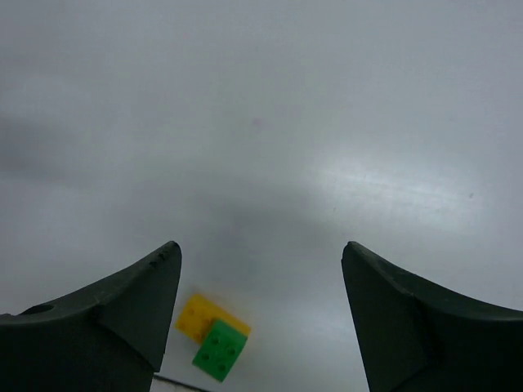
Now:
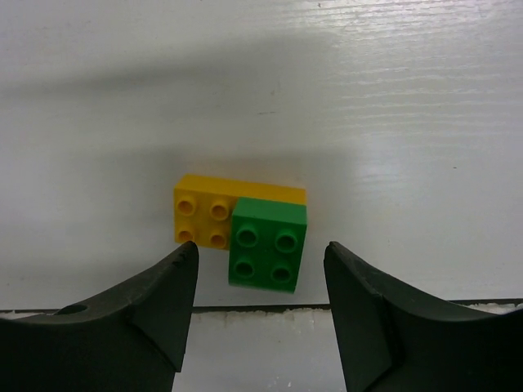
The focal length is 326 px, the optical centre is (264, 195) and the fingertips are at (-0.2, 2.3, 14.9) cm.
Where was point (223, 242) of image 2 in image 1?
[199, 338]
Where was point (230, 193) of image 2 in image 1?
[213, 317]
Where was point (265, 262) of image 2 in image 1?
[215, 357]
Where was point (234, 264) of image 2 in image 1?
[201, 352]
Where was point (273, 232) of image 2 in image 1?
[227, 344]
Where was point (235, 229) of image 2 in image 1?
[210, 335]
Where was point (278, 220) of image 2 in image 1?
[232, 339]
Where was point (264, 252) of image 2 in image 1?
[216, 351]
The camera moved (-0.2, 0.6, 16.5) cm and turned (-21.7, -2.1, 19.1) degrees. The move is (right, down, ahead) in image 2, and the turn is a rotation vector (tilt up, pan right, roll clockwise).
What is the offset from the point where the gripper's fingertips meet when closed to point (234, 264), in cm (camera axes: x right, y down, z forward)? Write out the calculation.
Same point in image 1: (201, 352)
Lens distortion: too large to triangulate
Depth: about 13.9 cm
Right of the camera = (x - centre x) * depth / focal length = (234 - 264) * 13.9 / 326 = -1.3 cm
Down from the camera = (y - centre y) * depth / focal length = (264 - 195) * 13.9 / 326 = 2.9 cm
From the fingertips = (right, down, depth) - fingertips = (-1.3, 2.9, 13.9) - (-0.2, 2.3, 14.9) = (-1.1, 0.6, -1.0) cm
Between the fingers? yes
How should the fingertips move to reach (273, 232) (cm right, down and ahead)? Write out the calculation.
Same point in image 1: (227, 344)
Lens distortion: small, but there's too little parallax to triangulate reliably
Depth: about 13.3 cm
Right of the camera = (x - centre x) * depth / focal length = (273 - 264) * 13.3 / 326 = 0.4 cm
Down from the camera = (y - centre y) * depth / focal length = (232 - 195) * 13.3 / 326 = 1.5 cm
From the fingertips = (right, down, depth) - fingertips = (0.4, 1.5, 13.3) - (-0.2, 2.3, 14.9) = (0.6, -0.8, -1.6) cm
Between the fingers? maybe
